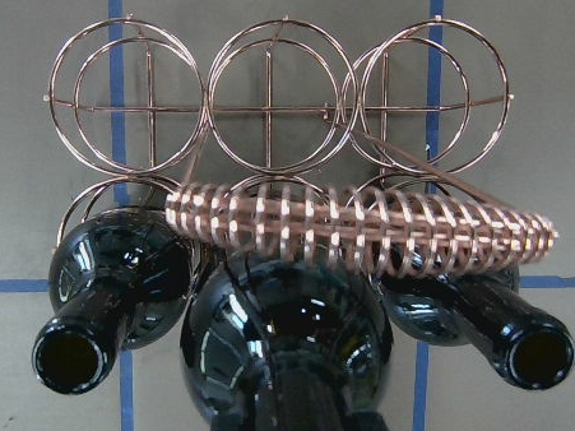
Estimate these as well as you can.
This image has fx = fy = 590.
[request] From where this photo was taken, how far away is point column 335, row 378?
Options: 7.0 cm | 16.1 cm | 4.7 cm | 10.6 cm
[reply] 16.1 cm
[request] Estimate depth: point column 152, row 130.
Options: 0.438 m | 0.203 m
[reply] 0.438 m
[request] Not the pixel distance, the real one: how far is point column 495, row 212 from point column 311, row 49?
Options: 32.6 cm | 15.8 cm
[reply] 32.6 cm
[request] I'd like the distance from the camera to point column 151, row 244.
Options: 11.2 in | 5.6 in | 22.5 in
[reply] 11.2 in
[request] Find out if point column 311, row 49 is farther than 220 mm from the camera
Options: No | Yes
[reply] Yes
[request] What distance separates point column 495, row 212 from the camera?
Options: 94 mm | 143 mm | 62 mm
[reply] 143 mm
